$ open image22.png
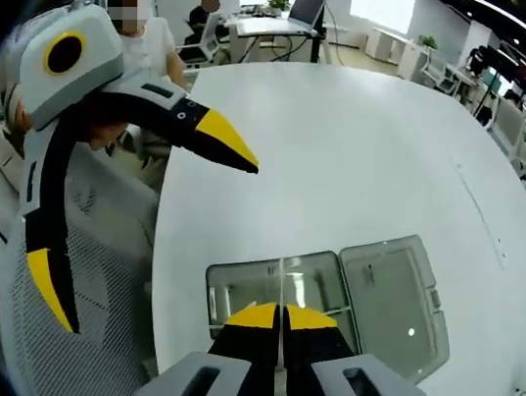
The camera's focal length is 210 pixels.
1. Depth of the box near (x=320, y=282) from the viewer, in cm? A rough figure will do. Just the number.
20
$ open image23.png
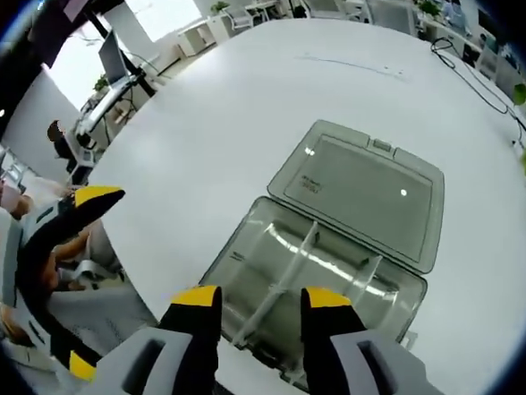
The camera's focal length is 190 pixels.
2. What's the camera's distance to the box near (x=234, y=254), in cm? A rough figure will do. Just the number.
16
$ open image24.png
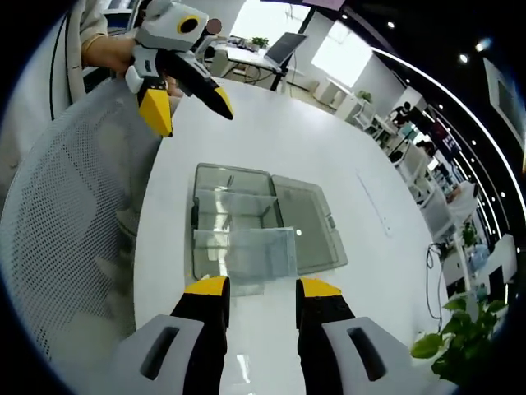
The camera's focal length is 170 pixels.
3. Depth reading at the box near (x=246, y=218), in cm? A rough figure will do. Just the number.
27
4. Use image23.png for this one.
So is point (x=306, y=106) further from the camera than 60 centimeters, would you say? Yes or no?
No.
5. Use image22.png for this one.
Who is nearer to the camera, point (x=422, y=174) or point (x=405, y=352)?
point (x=405, y=352)
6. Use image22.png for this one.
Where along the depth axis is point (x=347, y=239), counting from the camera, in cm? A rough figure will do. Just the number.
22
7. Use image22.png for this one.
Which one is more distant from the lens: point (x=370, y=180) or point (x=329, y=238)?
point (x=370, y=180)
